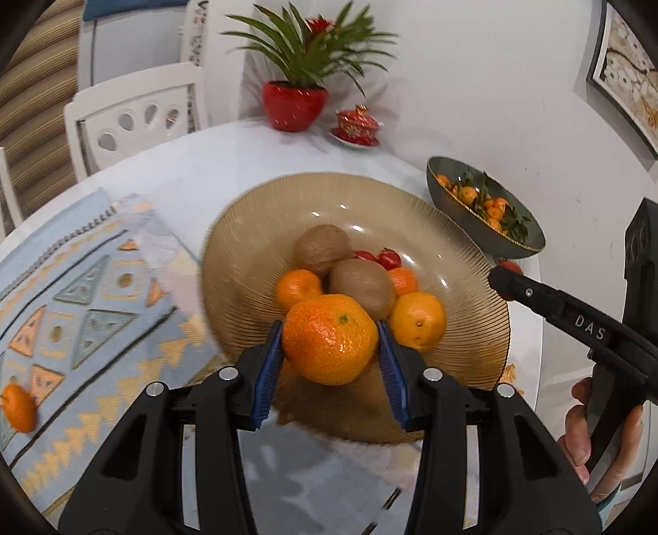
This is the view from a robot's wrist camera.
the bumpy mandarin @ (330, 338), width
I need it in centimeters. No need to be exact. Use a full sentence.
The real-world width of the bumpy mandarin @ (330, 338) is close to 4 centimeters.
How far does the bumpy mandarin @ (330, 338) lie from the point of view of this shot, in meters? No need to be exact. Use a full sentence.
The bumpy mandarin @ (330, 338) appears at a camera distance of 0.10 meters.
